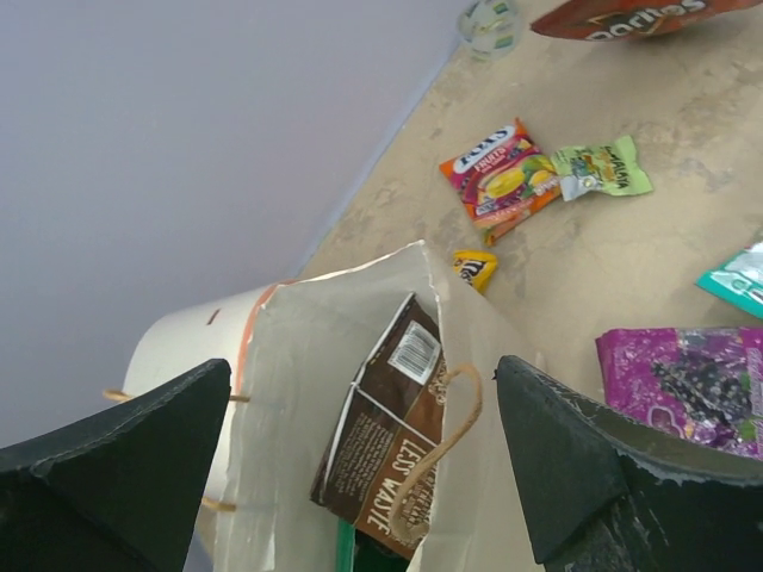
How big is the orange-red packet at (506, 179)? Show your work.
Real span ≈ 12.1 cm
Endpoints: (464, 205), (546, 156)
Apparent span = √((546 − 464)² + (205 − 156)²) = 96 px
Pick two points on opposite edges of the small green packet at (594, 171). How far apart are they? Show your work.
Real span ≈ 9.5 cm
Endpoints: (560, 178), (637, 164)
Apparent span = √((637 − 560)² + (178 − 164)²) = 78 px
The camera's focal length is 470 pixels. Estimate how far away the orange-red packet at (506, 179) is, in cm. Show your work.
Depth = focal length × real span ÷ apparent span = 470 × 12.1 ÷ 96 = 59.2 cm
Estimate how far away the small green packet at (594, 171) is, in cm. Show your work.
Depth = focal length × real span ÷ apparent span = 470 × 9.5 ÷ 78 = 57.2 cm
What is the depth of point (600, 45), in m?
0.652
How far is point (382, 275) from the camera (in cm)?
33.7
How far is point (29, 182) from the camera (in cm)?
47.7
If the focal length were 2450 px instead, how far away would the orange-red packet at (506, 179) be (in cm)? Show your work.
Depth = focal length × real span ÷ apparent span = 2450 × 12.1 ÷ 96 = 308.8 cm
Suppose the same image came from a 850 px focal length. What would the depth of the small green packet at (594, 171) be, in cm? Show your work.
Depth = focal length × real span ÷ apparent span = 850 × 9.5 ÷ 78 = 103.5 cm
